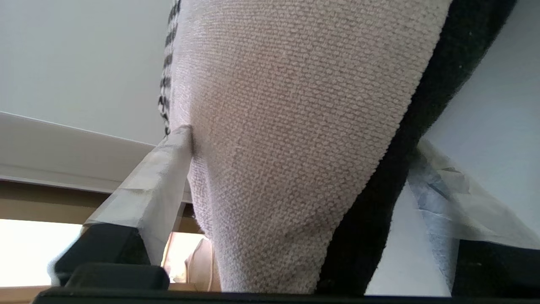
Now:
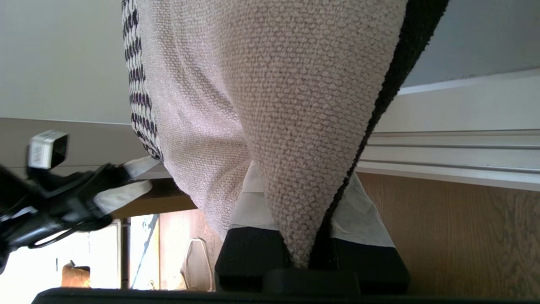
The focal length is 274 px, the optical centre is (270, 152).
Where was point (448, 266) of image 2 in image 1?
out of view
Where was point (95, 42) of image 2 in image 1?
[145, 54]
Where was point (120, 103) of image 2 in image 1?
[154, 121]
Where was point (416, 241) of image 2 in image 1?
out of view
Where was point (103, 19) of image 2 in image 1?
[158, 32]
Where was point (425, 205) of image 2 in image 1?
out of view
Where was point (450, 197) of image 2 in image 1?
out of view
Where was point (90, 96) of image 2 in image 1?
[126, 110]
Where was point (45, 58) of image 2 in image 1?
[90, 64]
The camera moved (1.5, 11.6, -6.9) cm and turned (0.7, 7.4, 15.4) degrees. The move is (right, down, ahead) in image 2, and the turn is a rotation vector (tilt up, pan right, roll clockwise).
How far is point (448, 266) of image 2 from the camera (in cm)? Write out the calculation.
In image 1: out of view, so can't triangulate
Depth ≈ 61.2 cm
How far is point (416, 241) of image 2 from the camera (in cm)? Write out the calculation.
In image 1: out of view, so can't triangulate
Depth ≈ 66.7 cm
